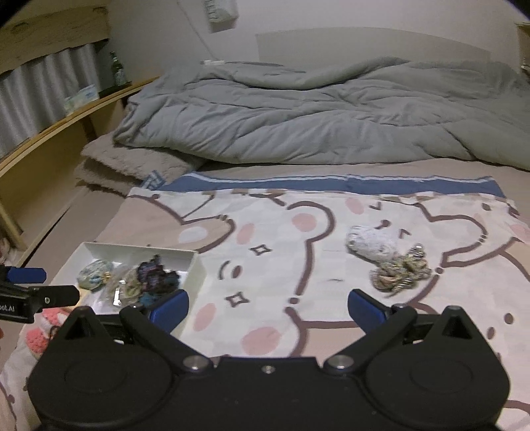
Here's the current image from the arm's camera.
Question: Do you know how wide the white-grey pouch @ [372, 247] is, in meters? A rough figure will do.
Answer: 0.05 meters.

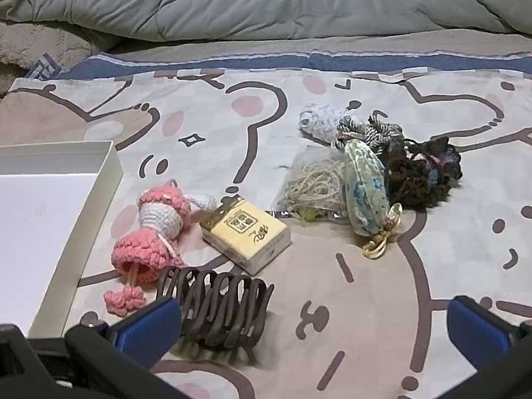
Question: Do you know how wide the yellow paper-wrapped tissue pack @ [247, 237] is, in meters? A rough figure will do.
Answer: 0.07 meters.

